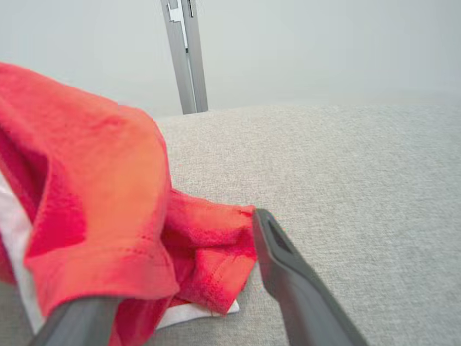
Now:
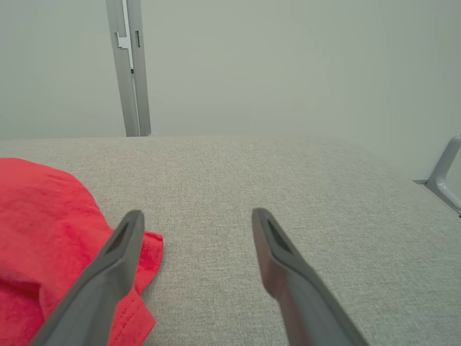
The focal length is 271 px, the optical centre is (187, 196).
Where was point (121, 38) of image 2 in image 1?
[172, 10]
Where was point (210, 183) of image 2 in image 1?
[298, 154]
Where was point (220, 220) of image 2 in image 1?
[319, 195]
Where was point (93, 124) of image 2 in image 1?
[149, 107]
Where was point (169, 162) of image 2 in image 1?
[243, 135]
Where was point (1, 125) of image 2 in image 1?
hidden
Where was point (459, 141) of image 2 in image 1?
out of view
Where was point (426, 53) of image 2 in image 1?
out of view
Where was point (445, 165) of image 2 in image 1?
out of view
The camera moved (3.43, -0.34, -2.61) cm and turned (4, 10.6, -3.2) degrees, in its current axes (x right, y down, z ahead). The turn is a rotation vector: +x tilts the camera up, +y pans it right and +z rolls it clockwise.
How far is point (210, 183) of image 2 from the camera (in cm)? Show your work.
Match in image 1: (298, 154)
Lens distortion: small
With the camera's turn undone = (298, 154) rotated by (-4, -10.6, 3.2) degrees = (244, 180)
Disparity in x = 244 - 210 = 34 px
Pixels from centre = 244 - 187 = 57 px
Depth = (focal length × move right - pixels from centre × move ahead) / disparity = (271 × 3.43 - 57 × (-2.61)) / 34 = (929.53 - (-148.77)) / 34 = 1078.3 / 34 = 31.7 cm
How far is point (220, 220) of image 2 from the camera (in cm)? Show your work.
Match in image 1: (319, 195)
Lens distortion: small
With the camera's turn undone = (319, 195) rotated by (-4, -10.6, 3.2) degrees = (261, 219)
Disparity in x = 261 - 220 = 41 px
Pixels from centre = 261 - 187 = 74 px
Depth = (focal length × move right - pixels from centre × move ahead) / disparity = (271 × 3.43 - 74 × (-2.61)) / 41 = (929.53 - (-193.14)) / 41 = 1122.67 / 41 = 27.4 cm
